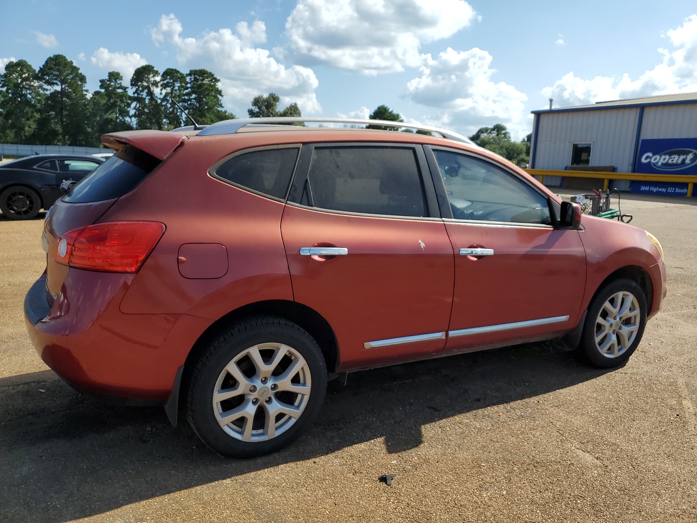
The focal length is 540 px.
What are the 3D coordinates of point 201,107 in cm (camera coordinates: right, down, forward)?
(-2136, -2231, 7850)

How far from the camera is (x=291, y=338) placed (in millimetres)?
2822

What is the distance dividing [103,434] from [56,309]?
0.87m

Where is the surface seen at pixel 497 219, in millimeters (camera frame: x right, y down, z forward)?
(998, -281, 3625)

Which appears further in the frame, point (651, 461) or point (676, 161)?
point (676, 161)

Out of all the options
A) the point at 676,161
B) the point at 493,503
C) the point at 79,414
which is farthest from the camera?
the point at 676,161

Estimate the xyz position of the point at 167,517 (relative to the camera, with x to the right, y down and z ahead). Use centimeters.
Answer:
(-81, 114, 241)

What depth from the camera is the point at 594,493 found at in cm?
267

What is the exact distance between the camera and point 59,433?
10.0 ft

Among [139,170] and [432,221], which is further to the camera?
[432,221]

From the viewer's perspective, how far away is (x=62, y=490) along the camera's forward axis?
8.37 ft

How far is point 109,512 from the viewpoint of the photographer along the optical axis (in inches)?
95.4

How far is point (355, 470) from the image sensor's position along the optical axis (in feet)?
9.25

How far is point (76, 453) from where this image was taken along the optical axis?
286 cm

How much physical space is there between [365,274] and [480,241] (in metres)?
0.87

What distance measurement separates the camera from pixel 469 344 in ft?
11.6

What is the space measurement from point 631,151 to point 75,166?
87.6 ft

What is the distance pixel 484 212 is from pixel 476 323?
74 cm

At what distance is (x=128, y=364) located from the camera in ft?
8.36

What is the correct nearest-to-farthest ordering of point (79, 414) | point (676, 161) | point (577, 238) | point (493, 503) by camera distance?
point (493, 503) → point (79, 414) → point (577, 238) → point (676, 161)

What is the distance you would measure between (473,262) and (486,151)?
0.84 meters

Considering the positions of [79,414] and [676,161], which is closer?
[79,414]

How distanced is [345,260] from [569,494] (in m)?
1.61
